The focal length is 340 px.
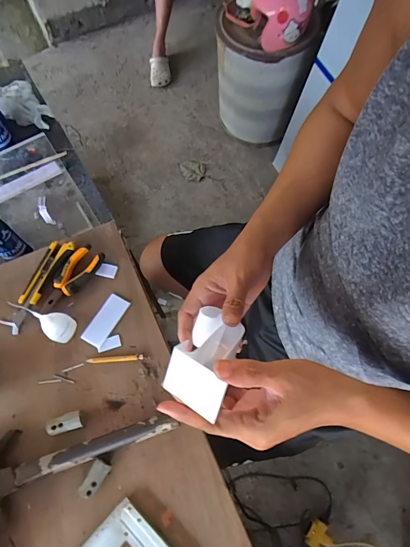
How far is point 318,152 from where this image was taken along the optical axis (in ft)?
1.500

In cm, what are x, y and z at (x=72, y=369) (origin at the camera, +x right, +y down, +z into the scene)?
(-21.8, 15.9, 56.9)

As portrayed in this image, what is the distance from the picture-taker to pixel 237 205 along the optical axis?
5.245 feet

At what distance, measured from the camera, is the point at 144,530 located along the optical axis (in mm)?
458

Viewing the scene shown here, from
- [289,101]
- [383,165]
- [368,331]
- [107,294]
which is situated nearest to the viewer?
[383,165]

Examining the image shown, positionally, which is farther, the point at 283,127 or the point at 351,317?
the point at 283,127

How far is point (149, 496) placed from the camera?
1.602 ft

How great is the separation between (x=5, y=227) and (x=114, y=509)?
583mm

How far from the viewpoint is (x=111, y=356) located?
1.879 ft

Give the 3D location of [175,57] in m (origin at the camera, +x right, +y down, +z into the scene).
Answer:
(-0.155, -1.144, 1.928)

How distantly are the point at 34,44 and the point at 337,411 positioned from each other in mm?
2617

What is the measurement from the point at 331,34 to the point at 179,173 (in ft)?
2.583

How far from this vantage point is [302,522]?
3.412 ft

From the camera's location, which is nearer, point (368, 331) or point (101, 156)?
point (368, 331)

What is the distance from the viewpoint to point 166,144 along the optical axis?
174.4 centimetres

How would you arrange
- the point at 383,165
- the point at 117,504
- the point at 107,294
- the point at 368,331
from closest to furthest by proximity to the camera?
the point at 383,165, the point at 368,331, the point at 117,504, the point at 107,294

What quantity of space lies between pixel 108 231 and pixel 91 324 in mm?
181

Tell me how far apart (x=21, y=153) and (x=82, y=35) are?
1735 mm

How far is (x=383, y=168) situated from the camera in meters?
0.301

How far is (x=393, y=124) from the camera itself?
0.293 meters

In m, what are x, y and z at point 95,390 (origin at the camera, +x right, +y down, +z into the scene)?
(-0.175, 0.190, 0.552)

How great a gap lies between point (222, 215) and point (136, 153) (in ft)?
1.746

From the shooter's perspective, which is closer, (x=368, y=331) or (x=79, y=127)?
(x=368, y=331)
